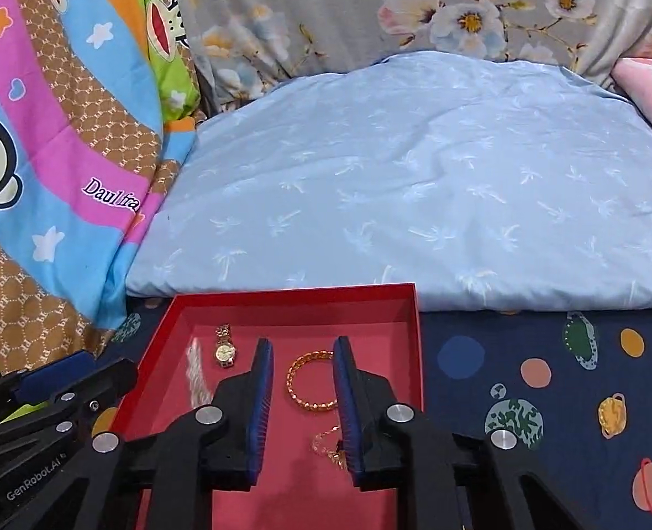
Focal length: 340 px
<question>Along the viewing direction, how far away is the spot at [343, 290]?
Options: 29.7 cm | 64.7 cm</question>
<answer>29.7 cm</answer>
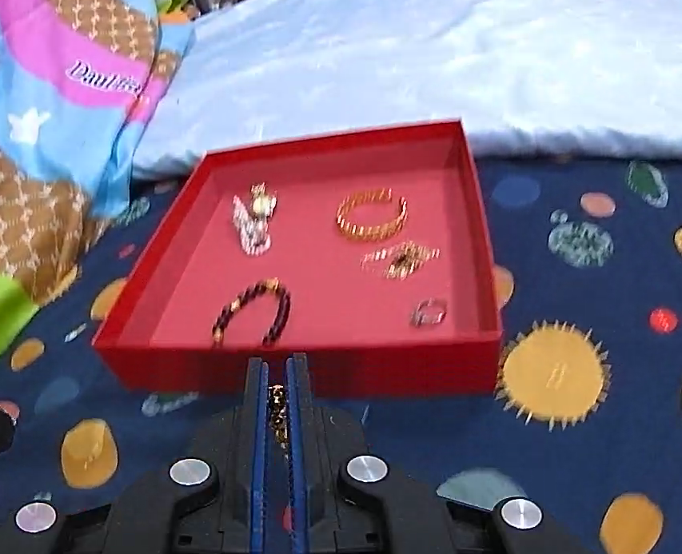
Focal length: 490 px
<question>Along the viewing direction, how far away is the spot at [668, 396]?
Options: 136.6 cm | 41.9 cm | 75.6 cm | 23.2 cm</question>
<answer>23.2 cm</answer>
